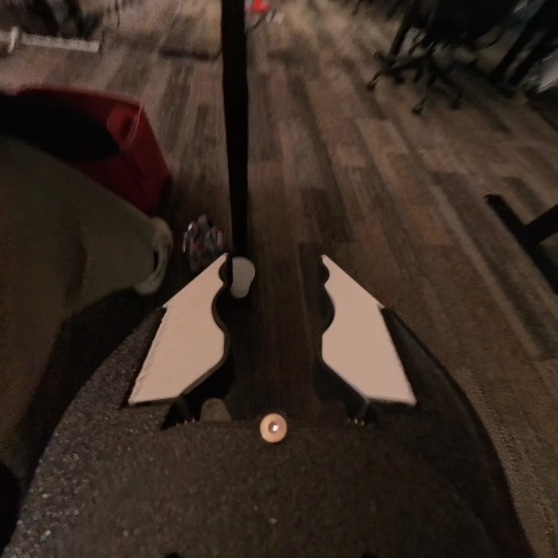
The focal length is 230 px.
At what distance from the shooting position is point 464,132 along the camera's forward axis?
1.55 meters

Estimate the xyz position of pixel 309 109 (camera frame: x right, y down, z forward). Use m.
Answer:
(0.190, -1.063, 1.465)

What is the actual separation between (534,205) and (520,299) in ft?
2.24

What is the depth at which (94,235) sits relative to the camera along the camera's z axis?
43.3cm

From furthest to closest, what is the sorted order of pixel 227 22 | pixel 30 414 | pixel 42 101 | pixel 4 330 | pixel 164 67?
pixel 164 67 > pixel 30 414 > pixel 42 101 > pixel 227 22 > pixel 4 330

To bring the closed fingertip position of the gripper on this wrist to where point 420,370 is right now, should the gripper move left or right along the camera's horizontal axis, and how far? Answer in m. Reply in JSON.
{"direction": "right", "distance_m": 0.042}

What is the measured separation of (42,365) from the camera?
0.29 m

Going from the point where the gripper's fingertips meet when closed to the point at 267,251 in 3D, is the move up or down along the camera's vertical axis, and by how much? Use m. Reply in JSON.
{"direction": "up", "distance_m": 0.088}

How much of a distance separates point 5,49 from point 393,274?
8.157 ft

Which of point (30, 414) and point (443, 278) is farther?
point (443, 278)

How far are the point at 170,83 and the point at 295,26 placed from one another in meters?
1.72

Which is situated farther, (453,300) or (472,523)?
(453,300)

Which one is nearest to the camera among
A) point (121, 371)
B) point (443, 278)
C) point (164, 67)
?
point (121, 371)

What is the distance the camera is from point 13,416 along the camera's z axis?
24.8 cm

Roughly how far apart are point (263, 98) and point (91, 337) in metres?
1.58

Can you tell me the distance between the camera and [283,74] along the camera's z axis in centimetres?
167.9

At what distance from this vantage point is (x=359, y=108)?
1549mm

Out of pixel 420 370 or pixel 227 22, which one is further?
pixel 227 22

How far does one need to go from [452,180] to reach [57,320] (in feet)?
5.45

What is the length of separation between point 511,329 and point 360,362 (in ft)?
3.71

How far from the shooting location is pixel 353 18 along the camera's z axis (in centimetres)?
262.6

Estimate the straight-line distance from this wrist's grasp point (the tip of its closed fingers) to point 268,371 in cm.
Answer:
58.8

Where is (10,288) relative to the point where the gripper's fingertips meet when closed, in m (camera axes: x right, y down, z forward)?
(-0.289, 0.024, 0.099)

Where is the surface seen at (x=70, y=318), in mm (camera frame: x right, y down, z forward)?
(-600, 113, 674)

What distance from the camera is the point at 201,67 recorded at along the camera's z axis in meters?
1.56

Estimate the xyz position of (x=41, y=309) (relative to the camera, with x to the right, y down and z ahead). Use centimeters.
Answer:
(-29.6, 3.8, 29.1)

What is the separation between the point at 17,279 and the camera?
26.2 centimetres
